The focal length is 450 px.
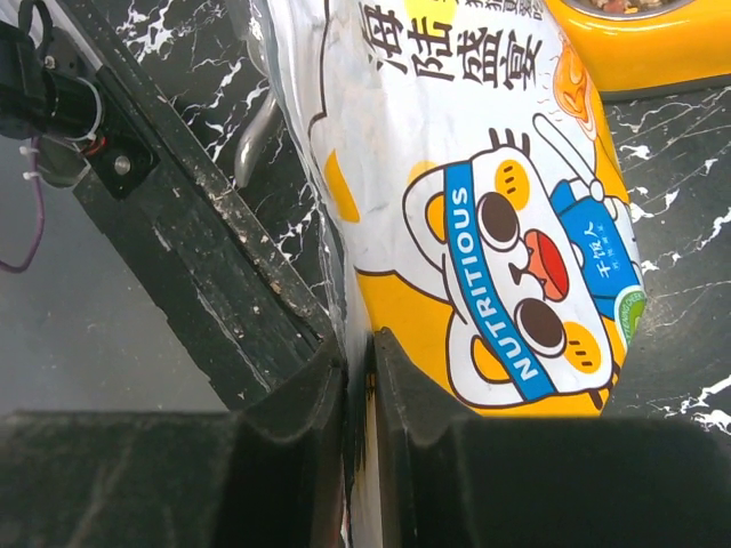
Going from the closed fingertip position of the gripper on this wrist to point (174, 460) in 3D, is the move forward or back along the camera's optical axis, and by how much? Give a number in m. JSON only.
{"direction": "back", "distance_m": 0.118}

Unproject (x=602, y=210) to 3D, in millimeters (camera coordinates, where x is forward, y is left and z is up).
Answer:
(210, -112, 32)

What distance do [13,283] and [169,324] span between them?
0.776ft

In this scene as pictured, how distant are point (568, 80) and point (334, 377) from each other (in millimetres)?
192

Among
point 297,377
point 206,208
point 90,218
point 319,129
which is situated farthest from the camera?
point 90,218

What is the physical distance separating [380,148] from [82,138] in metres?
0.45

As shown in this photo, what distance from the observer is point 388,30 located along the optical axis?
0.16 m

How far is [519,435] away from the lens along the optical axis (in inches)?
1.31

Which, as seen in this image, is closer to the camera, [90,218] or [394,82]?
[394,82]

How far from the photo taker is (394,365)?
0.11 metres

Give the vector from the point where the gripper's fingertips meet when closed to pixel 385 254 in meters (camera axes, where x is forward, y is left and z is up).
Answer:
(0.001, -0.008, 0.028)

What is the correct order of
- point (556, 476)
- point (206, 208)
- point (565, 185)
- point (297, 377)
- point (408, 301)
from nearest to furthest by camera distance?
point (556, 476)
point (297, 377)
point (408, 301)
point (565, 185)
point (206, 208)

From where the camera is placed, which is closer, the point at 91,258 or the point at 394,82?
the point at 394,82

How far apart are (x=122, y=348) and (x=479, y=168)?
476mm

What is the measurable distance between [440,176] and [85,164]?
0.48 metres

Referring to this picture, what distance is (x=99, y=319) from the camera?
0.51 meters

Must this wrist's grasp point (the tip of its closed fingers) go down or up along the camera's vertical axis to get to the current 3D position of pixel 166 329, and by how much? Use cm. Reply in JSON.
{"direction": "down", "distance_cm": 3.5}

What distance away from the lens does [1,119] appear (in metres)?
0.38

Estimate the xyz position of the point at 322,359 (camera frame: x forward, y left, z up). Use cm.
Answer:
(11.2, 1.1, -2.0)

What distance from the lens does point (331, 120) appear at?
0.442ft

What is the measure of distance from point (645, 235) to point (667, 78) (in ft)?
0.38

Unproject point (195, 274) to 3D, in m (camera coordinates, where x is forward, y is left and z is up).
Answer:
(0.470, 0.179, 0.004)

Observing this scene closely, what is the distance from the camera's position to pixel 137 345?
498 millimetres

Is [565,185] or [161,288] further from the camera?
[161,288]

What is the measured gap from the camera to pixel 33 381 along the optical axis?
55.0 cm

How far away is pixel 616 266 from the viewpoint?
0.21 m

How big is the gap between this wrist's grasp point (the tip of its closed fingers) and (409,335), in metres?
0.02
